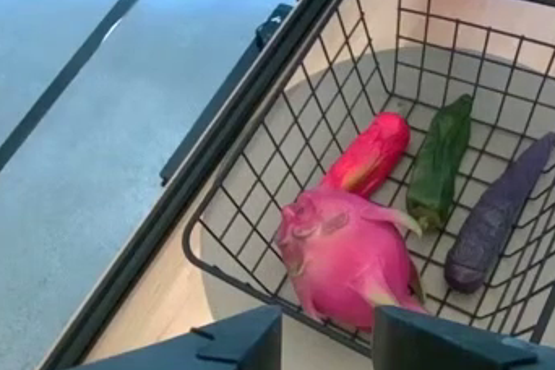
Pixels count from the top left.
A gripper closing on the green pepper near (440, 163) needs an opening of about 3.6cm.
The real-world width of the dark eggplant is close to 3.3cm.
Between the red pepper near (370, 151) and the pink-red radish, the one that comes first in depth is the pink-red radish.
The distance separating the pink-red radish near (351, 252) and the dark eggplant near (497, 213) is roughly 13.4cm.
